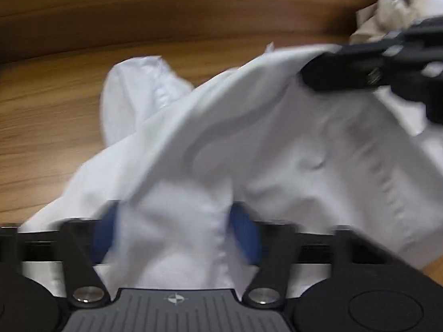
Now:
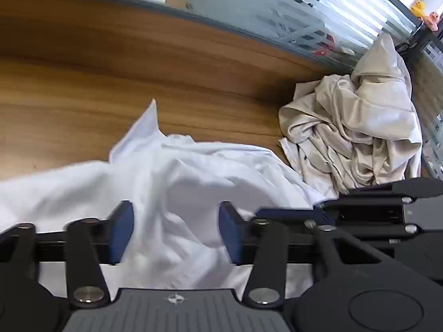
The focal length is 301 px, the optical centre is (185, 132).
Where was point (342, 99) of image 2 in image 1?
[401, 16]
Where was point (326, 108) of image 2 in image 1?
[389, 27]
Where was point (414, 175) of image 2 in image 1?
out of view
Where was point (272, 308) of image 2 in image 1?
on the gripper
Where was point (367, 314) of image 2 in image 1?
on the gripper
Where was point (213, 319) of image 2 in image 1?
on the gripper
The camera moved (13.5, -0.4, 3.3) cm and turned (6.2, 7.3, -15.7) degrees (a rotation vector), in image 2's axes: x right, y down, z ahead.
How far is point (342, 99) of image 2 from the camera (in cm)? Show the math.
Match in image 1: (401, 16)
Lens distortion: too large to triangulate
Depth ~ 52.8 cm
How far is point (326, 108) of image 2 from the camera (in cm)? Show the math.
Match in image 1: (389, 27)
Lens distortion: too large to triangulate
Depth ~ 56.4 cm
